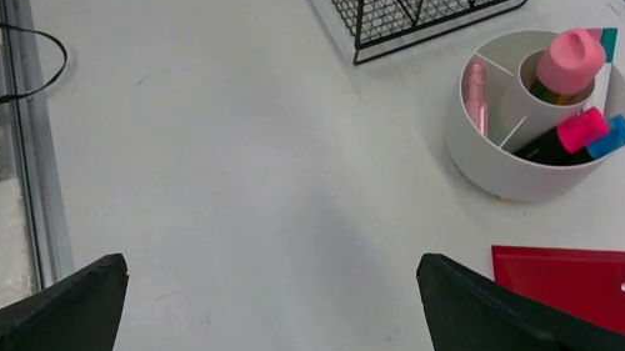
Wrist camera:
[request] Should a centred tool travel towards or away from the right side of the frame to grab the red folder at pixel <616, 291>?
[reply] towards
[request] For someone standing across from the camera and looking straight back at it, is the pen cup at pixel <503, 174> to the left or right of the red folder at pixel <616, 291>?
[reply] right
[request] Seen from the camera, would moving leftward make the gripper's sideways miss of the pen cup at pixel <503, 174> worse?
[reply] yes
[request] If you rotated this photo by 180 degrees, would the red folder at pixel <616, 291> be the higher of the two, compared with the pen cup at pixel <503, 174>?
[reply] yes
